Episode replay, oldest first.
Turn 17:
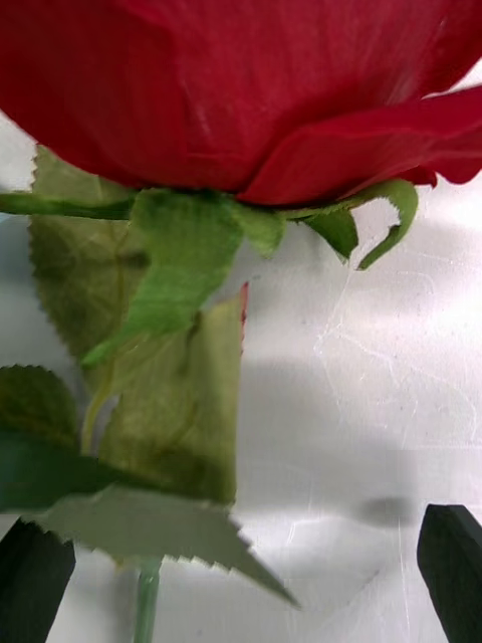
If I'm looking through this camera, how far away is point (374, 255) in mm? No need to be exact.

98 mm.

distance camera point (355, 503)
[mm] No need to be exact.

106 mm.

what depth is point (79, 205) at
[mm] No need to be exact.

91 mm.

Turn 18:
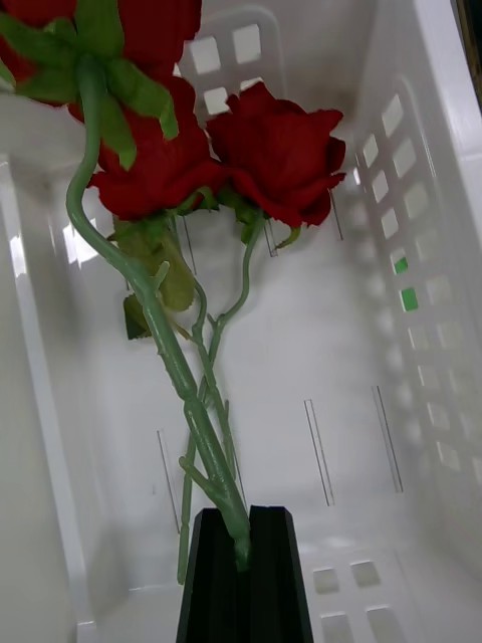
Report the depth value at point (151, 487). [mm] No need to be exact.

276 mm.

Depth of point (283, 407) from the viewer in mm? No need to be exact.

271 mm.

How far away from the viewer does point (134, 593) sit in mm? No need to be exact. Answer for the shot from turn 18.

268 mm.

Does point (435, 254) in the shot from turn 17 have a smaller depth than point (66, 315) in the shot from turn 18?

Yes.

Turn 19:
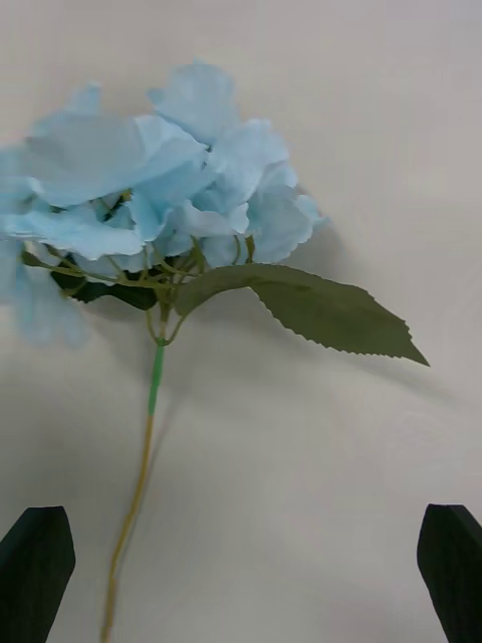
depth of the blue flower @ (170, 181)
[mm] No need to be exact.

134 mm.

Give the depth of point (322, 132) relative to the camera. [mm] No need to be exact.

208 mm.

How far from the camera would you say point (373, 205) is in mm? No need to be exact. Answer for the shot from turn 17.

97 mm.

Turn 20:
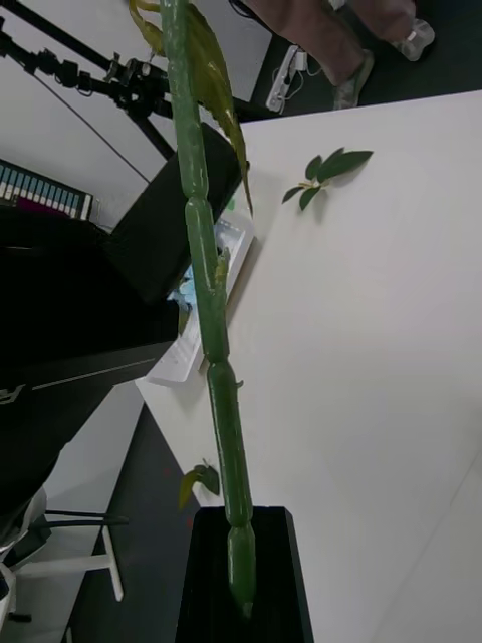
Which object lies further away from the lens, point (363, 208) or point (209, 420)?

Point (209, 420).

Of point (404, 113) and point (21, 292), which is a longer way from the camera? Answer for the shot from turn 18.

Point (21, 292).

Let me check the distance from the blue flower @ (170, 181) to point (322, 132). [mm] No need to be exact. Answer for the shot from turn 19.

114 mm.

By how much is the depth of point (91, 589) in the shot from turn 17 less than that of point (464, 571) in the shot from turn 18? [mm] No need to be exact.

116 mm.

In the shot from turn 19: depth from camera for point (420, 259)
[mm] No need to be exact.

197 mm.

